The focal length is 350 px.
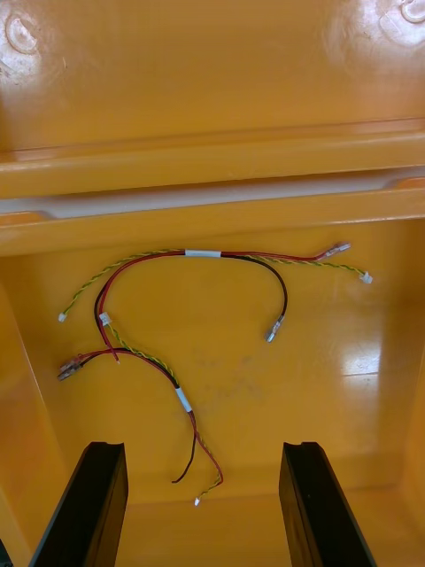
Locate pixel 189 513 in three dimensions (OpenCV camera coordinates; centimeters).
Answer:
(-1.5, 21.2, 31.8)

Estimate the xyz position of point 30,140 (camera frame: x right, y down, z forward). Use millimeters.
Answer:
(-101, -83, 201)

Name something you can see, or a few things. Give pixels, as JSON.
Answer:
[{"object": "red-yellow cable", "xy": [189, 253]}]

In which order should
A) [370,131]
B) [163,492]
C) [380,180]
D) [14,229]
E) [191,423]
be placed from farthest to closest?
1. [163,492]
2. [191,423]
3. [370,131]
4. [380,180]
5. [14,229]

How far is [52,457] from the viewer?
0.947ft

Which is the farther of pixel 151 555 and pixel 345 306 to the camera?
pixel 151 555

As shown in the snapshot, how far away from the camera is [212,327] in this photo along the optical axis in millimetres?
252

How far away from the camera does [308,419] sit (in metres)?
0.29

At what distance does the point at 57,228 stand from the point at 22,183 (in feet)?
0.08

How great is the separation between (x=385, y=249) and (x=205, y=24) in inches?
6.82

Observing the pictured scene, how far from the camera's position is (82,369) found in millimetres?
264

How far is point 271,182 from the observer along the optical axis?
17.4 cm

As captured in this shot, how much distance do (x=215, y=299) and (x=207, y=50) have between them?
0.15 metres

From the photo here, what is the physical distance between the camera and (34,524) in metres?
0.25

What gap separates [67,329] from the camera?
0.819 ft

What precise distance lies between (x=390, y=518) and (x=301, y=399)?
5.62 inches

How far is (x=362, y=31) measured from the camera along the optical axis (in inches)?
7.29

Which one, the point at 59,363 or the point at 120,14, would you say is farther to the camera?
the point at 59,363
